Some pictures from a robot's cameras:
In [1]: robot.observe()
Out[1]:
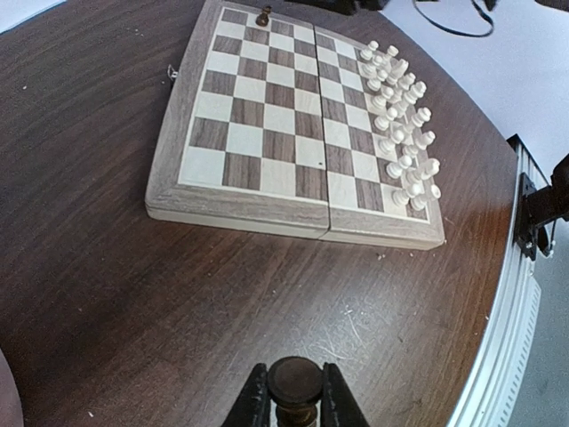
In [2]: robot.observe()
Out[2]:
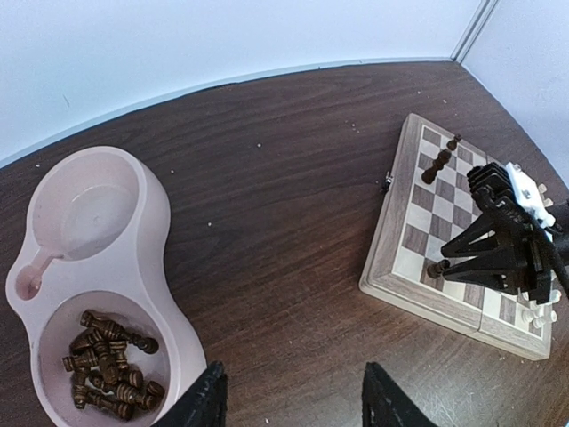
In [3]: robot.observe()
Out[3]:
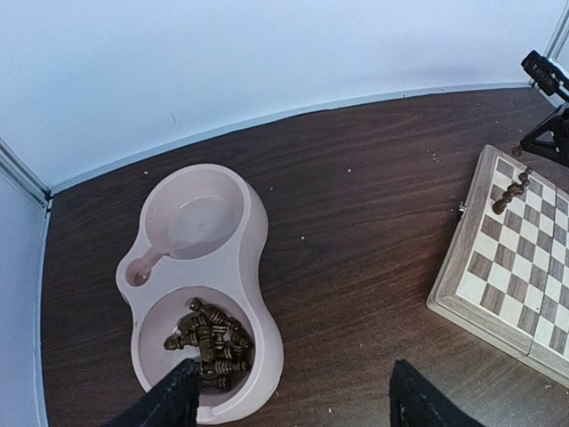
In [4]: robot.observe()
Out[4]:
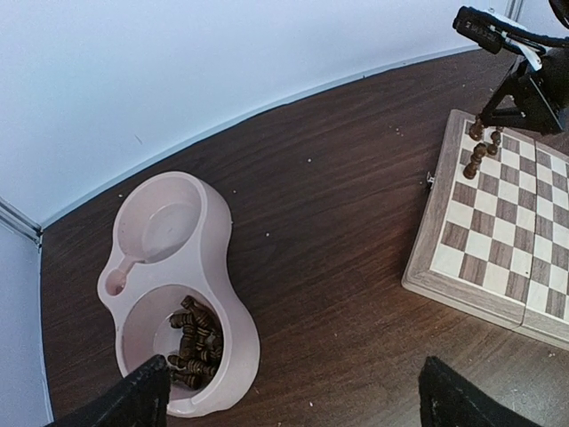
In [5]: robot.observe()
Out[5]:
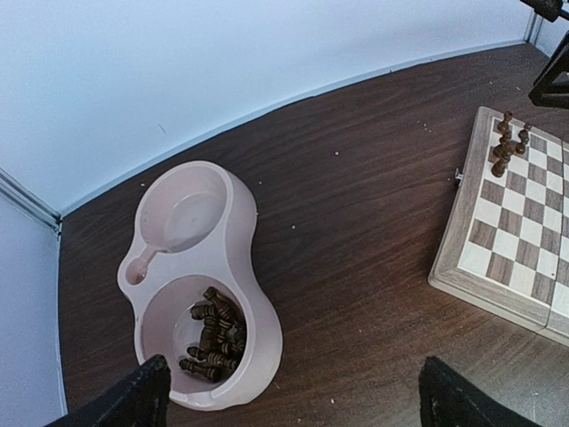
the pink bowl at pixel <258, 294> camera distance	0.30m
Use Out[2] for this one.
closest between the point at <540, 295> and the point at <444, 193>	The point at <540, 295>
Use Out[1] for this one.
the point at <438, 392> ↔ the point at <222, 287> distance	0.24m
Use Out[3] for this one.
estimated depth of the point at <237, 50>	0.38m
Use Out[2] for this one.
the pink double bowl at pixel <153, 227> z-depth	0.26m
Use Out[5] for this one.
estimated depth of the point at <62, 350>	0.33m
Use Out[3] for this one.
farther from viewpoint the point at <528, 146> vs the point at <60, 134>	The point at <60, 134>
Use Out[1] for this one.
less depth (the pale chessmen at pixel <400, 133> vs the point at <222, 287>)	The point at <222, 287>
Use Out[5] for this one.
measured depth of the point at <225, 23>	0.35m
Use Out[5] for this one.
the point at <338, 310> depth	0.30m
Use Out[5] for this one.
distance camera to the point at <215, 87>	0.43m
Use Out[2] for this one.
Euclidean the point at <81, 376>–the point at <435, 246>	0.38m
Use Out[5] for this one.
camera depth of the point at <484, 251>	0.27m
